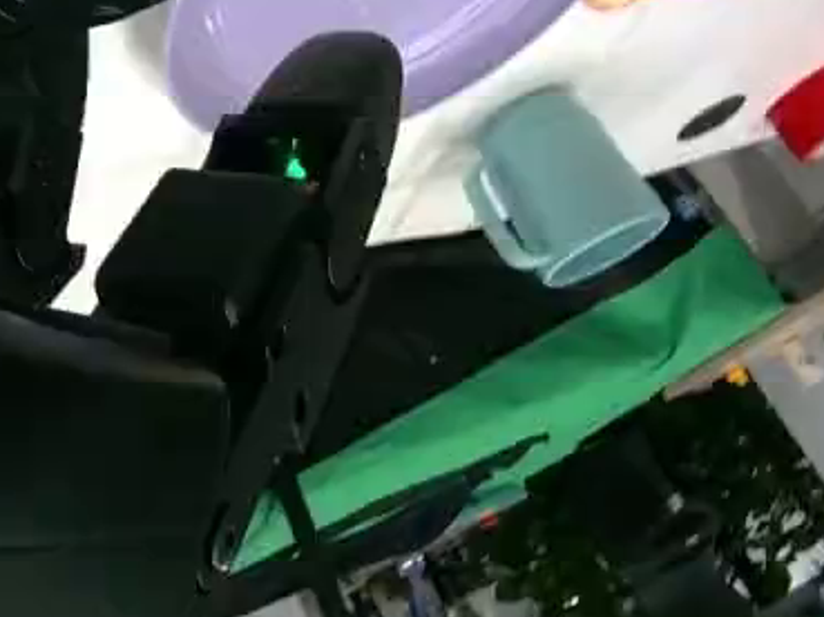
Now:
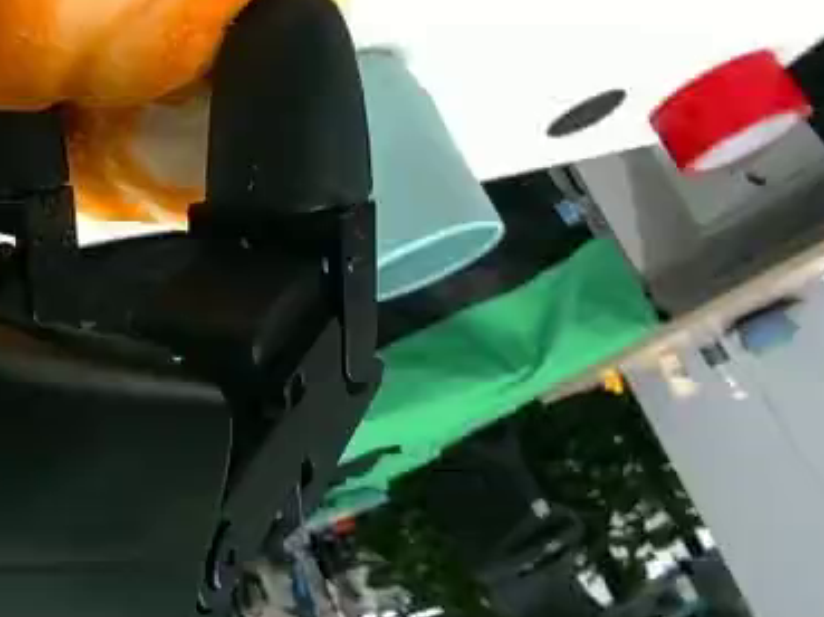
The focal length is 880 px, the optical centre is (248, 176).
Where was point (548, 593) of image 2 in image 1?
[692, 586]
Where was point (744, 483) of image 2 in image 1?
out of view
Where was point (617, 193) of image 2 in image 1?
[728, 189]
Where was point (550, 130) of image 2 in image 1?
[681, 135]
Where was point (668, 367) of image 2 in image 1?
[793, 355]
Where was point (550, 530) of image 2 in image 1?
[688, 524]
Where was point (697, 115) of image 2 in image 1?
[810, 109]
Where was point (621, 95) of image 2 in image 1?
[741, 98]
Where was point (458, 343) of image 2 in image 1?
[598, 333]
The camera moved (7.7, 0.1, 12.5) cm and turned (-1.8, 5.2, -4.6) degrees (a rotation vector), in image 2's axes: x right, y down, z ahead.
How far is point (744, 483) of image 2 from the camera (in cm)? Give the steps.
Match in image 1: out of view, so can't triangulate
Estimated depth ≈ 235.4 cm
